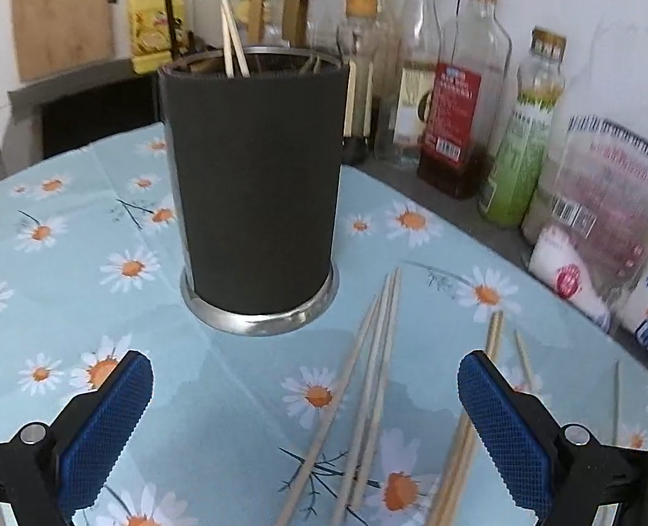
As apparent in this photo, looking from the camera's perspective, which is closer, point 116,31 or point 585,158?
point 585,158

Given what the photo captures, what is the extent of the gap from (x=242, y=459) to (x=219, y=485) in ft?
0.066

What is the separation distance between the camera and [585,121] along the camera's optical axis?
234 mm

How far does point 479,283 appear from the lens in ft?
0.976

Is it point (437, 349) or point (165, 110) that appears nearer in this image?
point (165, 110)

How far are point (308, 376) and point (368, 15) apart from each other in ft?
1.136

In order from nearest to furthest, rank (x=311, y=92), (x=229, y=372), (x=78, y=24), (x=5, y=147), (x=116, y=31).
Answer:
(x=311, y=92) → (x=229, y=372) → (x=5, y=147) → (x=78, y=24) → (x=116, y=31)

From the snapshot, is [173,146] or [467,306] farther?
[467,306]

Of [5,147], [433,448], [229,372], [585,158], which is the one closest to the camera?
[433,448]

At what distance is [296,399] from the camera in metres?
0.212

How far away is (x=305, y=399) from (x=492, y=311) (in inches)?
6.31

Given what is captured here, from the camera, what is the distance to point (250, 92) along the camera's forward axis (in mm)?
154

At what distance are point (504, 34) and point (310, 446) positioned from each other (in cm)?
38.5

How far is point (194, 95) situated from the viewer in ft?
0.510

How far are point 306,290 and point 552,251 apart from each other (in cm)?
21.2

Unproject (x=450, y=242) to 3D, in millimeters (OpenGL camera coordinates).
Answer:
(116, 19, -336)

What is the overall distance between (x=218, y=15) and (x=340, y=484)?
0.925 metres

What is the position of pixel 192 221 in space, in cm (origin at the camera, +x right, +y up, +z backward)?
(-7.4, 2.4, -20.7)

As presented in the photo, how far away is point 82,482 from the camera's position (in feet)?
0.197

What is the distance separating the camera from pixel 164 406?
0.198 metres

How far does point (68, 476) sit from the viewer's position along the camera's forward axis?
5.5 centimetres

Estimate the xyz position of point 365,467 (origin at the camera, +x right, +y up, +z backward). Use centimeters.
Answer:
(2.3, -10.9, -18.2)

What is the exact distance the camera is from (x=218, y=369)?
0.222m
